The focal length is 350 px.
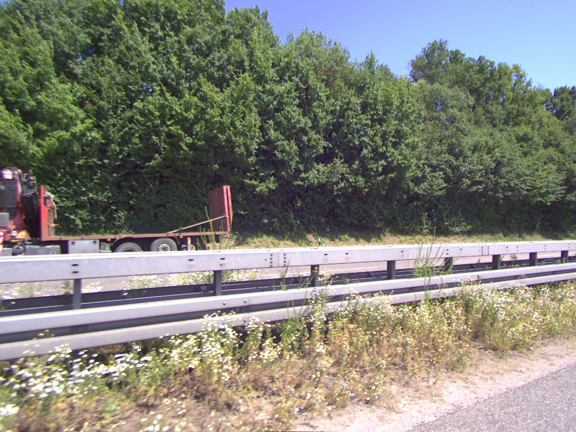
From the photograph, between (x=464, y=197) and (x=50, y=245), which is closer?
(x=50, y=245)

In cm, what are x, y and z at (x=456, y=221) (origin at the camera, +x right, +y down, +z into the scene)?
(1914, 62, 3991)

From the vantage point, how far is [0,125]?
18.3m

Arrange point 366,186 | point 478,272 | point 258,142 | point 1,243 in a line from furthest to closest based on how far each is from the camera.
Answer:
point 366,186, point 258,142, point 1,243, point 478,272

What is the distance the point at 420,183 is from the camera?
3407cm

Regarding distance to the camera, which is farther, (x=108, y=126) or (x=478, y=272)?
(x=108, y=126)

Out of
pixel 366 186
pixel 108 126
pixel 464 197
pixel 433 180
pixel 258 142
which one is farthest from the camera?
pixel 464 197

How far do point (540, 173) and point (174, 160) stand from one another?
4287cm

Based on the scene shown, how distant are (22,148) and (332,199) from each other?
23.0m

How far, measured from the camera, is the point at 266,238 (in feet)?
91.6

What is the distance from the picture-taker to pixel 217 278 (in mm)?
4614

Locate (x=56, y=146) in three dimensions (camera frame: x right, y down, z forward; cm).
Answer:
(-1323, -380, 2051)

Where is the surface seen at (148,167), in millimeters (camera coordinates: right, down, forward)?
(-9079, -3055, 23316)

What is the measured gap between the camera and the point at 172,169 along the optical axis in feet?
82.4

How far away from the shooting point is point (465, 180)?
36.5m

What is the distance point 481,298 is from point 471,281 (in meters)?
0.82

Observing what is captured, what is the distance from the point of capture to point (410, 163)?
1303 inches

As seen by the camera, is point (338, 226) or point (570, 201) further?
point (570, 201)

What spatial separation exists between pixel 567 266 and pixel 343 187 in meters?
22.9

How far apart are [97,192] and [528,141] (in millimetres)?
50529

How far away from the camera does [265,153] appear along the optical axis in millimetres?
28741

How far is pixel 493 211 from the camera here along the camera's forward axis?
43494mm

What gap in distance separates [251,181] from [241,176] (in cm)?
120
